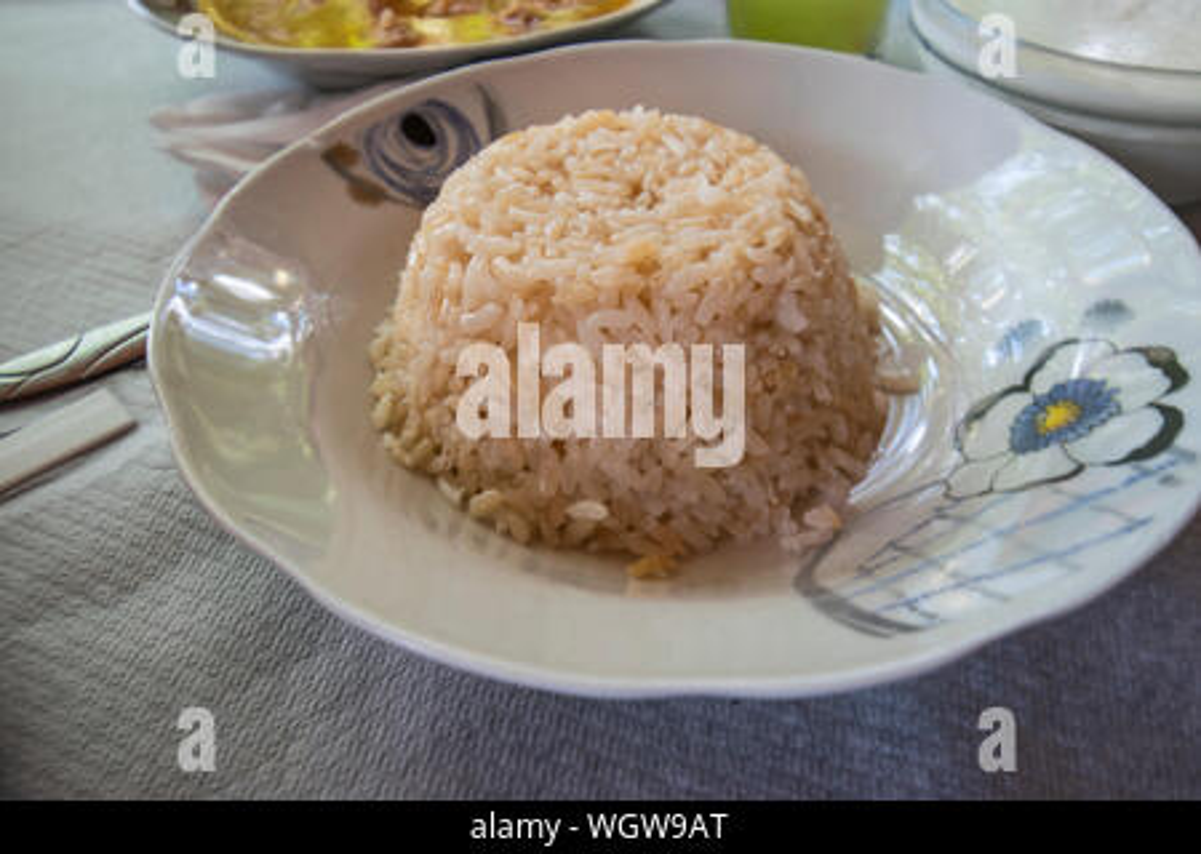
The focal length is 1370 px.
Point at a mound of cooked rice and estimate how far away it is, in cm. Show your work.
Location: (649, 286)
Edge pixels: (409, 254), (879, 414)
Size in pixels = √((879 - 409)² + (414 - 254)²) = 496 px
Physical size ≈ 10.5 cm
Depth = focal length × physical size / size in pixels = 1370 × 10.5 / 496 = 29.0 cm
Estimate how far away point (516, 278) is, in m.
0.28
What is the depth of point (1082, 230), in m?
0.30
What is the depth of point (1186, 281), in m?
0.27
